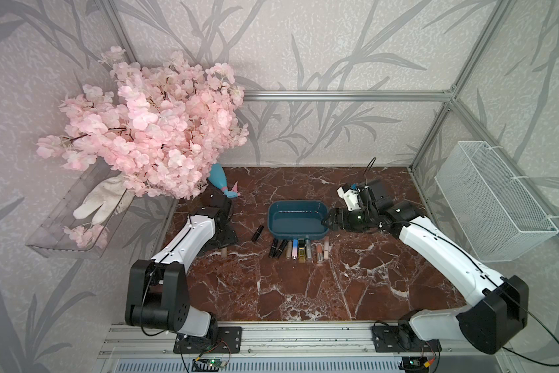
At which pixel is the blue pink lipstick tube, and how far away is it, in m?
(295, 243), 0.943 m
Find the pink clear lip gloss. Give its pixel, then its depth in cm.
(319, 246), 94.4 cm
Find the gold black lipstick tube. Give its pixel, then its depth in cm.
(302, 241), 94.6 cm
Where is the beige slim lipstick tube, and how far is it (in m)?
(289, 243), 0.949 m
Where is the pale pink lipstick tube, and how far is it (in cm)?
(326, 239), 96.6 cm
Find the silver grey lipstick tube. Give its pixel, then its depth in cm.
(308, 244), 94.5 cm
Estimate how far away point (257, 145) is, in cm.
118.3
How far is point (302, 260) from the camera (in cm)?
92.1
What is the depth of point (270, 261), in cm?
91.8
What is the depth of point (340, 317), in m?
0.795
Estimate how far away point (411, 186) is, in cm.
115.6
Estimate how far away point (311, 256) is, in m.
0.914
